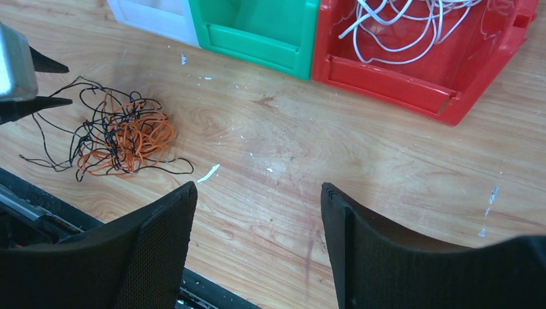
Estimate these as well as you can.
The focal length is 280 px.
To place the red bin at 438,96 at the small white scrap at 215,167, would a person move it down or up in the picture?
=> Down.
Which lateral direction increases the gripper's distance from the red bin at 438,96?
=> Left.
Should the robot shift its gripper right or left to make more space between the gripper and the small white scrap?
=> Right.
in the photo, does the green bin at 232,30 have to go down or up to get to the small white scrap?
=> Down.
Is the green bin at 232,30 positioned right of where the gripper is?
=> Nope.
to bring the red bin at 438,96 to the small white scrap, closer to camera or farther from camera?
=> Farther.
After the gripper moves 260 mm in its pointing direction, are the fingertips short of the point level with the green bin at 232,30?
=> Nope.
